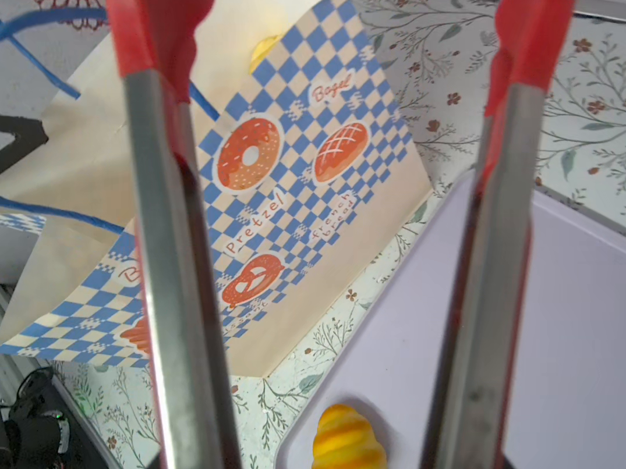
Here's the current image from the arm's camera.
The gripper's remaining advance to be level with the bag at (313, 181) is 0.207 meters.
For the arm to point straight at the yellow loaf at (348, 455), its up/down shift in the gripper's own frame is 0.263 meters down.
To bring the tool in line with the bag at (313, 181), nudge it left.
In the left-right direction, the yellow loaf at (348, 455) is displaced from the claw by 0.018 meters to the right.
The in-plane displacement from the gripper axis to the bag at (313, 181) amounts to 0.010 meters to the left and 0.037 meters down.
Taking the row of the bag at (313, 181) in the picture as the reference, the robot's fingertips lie below it.
